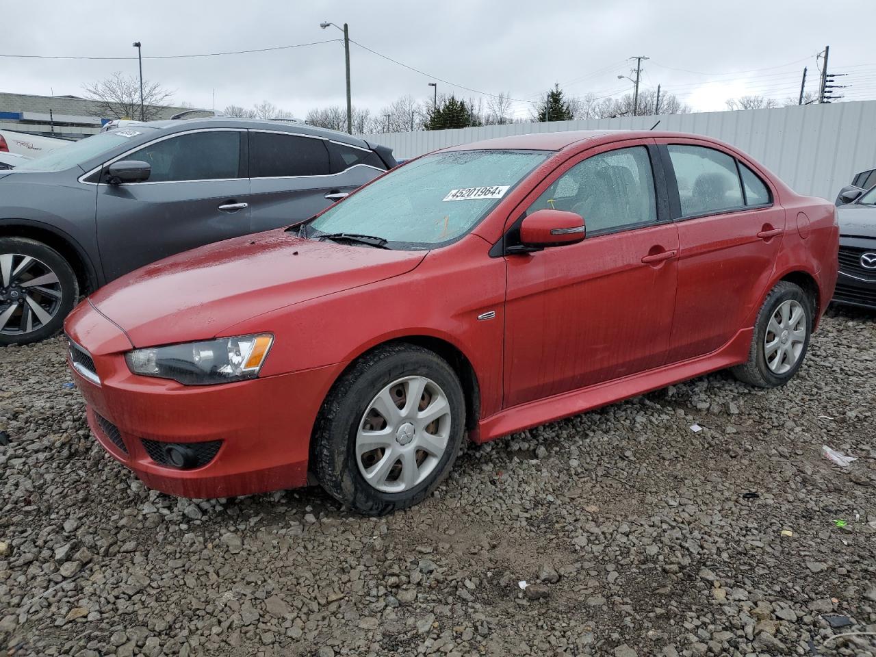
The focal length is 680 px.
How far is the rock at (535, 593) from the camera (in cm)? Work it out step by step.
Edges: (524, 592), (550, 590)
Actual span ≈ 9.2 cm
Apparent span = sqrt((550 - 524)^2 + (592 - 590)^2) = 26 px
Depth = focal length * actual span / apparent span = 680 * 9.2 / 26 = 240.6 cm
